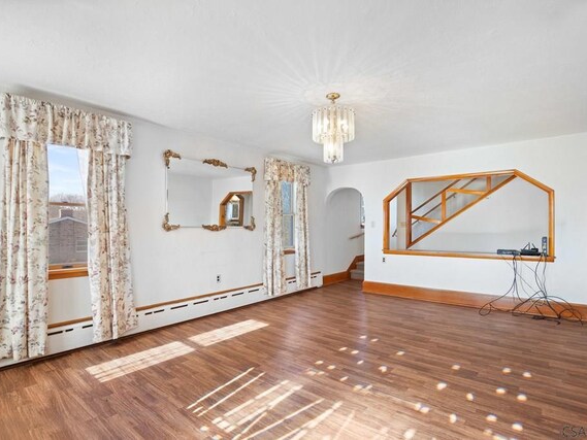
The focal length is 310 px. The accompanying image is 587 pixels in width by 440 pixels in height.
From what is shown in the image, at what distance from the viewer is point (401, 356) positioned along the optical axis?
3.01 m

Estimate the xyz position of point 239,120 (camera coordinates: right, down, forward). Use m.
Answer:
(-0.65, -1.21, 3.75)

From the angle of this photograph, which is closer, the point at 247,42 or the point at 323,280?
the point at 247,42

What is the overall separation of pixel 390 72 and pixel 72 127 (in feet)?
10.2

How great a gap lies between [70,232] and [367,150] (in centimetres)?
426

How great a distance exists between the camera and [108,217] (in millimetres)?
3425

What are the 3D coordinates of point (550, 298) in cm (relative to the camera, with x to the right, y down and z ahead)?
(366, 112, 430)

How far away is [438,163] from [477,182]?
67.5 inches

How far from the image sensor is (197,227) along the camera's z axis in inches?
172

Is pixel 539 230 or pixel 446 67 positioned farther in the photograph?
pixel 539 230

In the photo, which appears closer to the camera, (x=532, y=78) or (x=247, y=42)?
(x=247, y=42)

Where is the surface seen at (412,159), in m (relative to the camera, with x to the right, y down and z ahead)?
(2.18, -1.11, 5.59)

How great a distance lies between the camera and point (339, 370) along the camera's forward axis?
2.74m

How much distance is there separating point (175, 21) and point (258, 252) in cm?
378

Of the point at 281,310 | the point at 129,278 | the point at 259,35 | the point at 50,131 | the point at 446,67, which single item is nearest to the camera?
the point at 259,35

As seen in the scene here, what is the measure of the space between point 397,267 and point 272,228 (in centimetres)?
244

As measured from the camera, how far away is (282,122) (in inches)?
148

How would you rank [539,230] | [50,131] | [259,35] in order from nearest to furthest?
[259,35] → [50,131] → [539,230]

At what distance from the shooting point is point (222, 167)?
184 inches

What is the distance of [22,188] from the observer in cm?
286

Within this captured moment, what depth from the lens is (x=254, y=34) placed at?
2.03 metres

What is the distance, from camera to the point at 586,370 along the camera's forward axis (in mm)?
2644

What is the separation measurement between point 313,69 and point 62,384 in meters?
3.28
